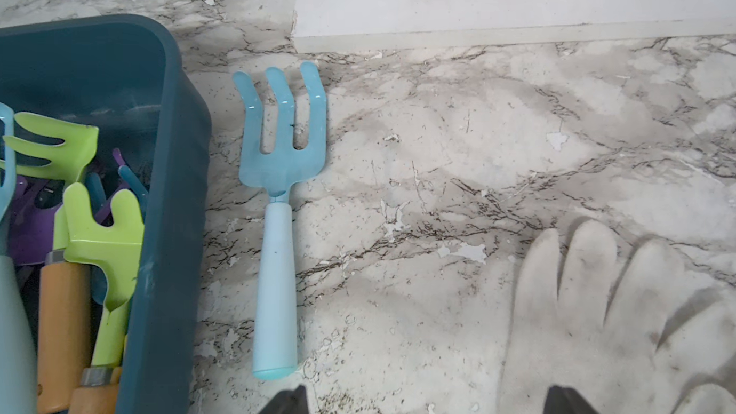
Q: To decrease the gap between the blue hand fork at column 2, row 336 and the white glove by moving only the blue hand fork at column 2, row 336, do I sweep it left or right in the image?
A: right
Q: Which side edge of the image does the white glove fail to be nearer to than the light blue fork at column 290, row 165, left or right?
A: left
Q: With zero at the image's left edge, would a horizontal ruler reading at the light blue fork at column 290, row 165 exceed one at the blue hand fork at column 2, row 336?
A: yes
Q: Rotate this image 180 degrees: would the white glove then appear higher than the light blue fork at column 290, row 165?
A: yes
